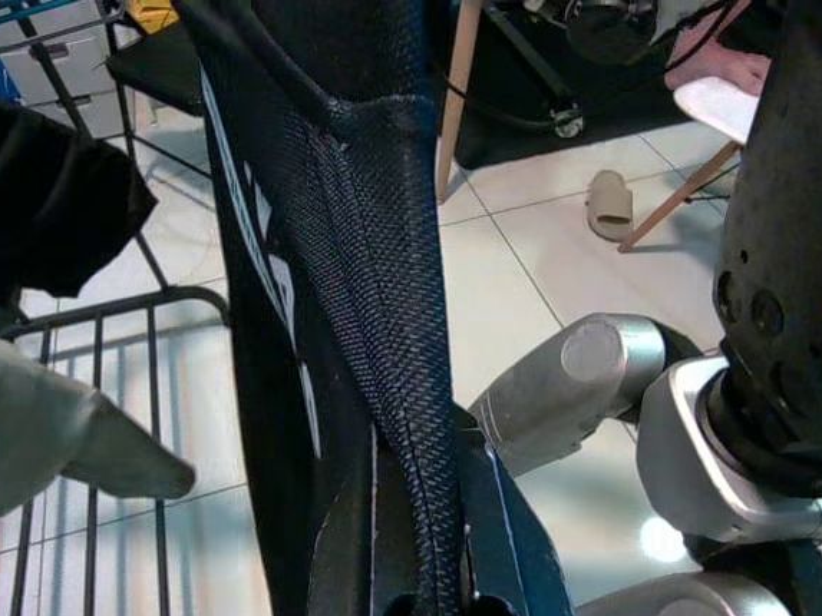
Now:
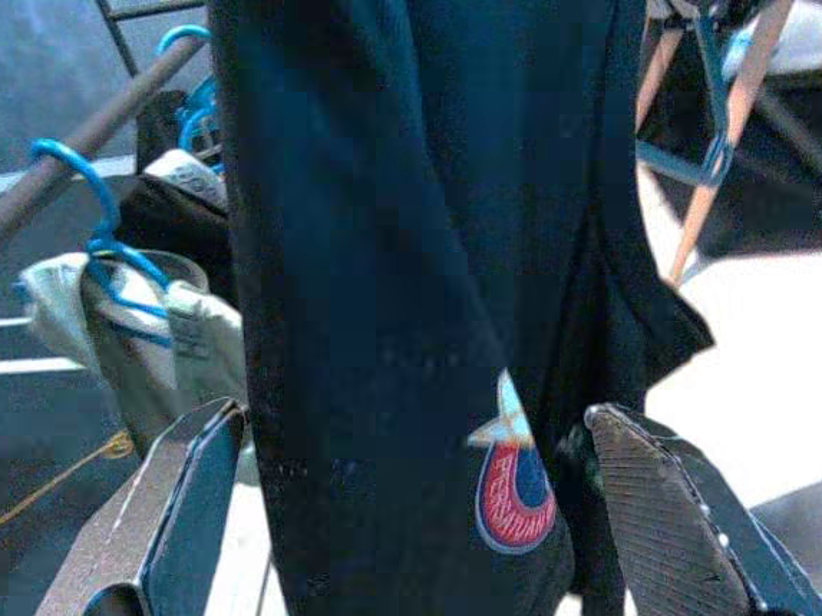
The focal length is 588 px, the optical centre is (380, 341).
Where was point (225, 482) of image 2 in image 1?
on the gripper
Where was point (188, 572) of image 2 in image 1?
on the gripper
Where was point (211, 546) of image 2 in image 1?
on the gripper
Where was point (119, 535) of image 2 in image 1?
on the gripper
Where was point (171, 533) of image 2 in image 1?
on the gripper
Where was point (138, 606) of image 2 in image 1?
on the gripper
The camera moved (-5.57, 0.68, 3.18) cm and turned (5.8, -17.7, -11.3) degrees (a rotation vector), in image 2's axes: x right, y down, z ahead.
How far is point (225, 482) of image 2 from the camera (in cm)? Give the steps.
In image 1: it moves with the camera, so can't triangulate
Estimated depth ≈ 9.9 cm
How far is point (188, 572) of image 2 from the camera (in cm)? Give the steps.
In image 1: it moves with the camera, so can't triangulate
Estimated depth ≈ 7.9 cm
